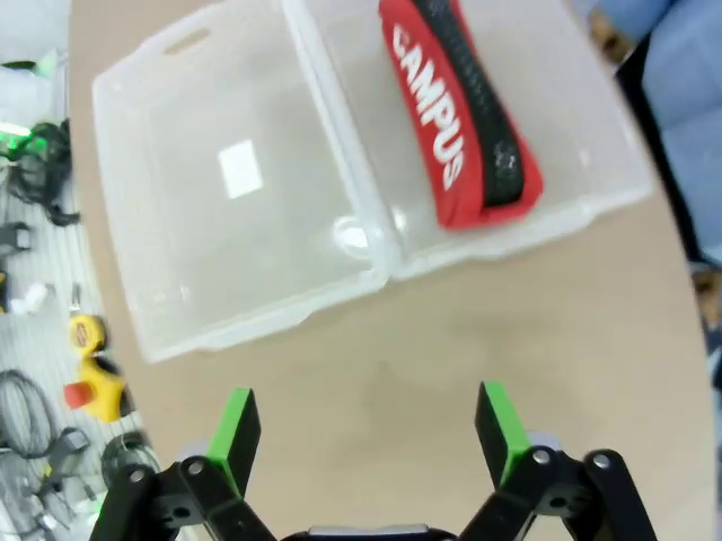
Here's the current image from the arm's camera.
I need to know if point (212, 479) is closer than 7 centimetres to the camera. (yes/no) No
How far away from the viewer does point (323, 134) sit? [cm] About 35.8 centimetres
From the camera, how far is point (388, 310)? [cm] About 35.3 centimetres
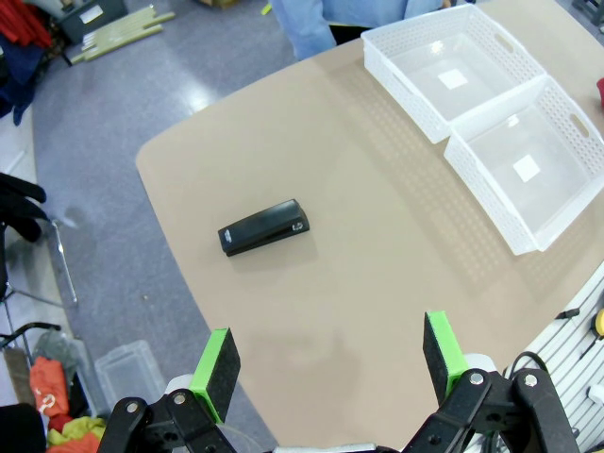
I need to know if the stapler at pixel (264, 228) is closer than 90 centimetres to the camera. (yes/no) Yes
How far away from the viewer does point (66, 199) sit? [cm] About 154.8 centimetres
From the camera, how far is point (176, 117)? [cm] About 166.3 centimetres
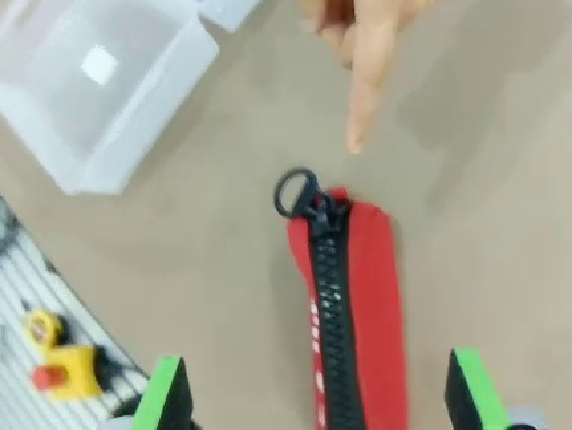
I need to know if point (461, 234) is closer than 18 centimetres to the camera. (yes/no) No
How far away from the viewer does point (68, 254) sit? [cm] About 51.7 centimetres
From the camera, how far is the pouch at pixel (351, 309)? [cm] About 31.2 centimetres
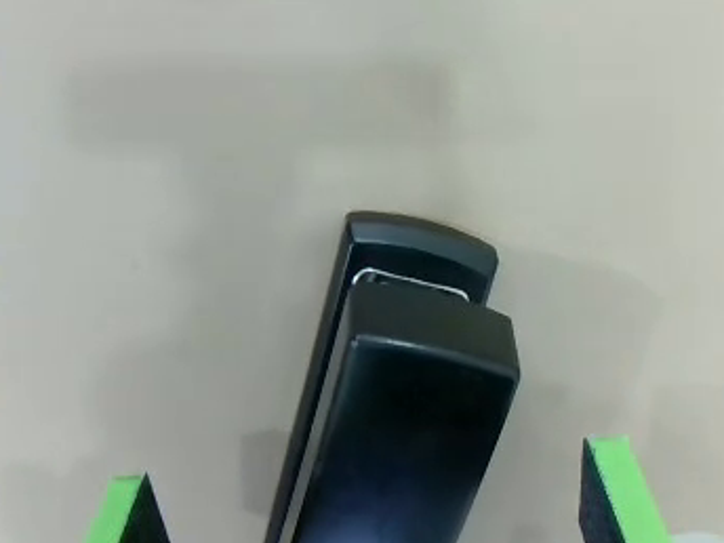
I need to know if point (678, 539) is closer than 20 centimetres to the camera. (yes/no) Yes
How far away from the viewer does the black stapler at pixel (398, 440) sit? [cm] About 11.7 centimetres
From the camera, how far is point (419, 466)? [cm] About 11.9 centimetres
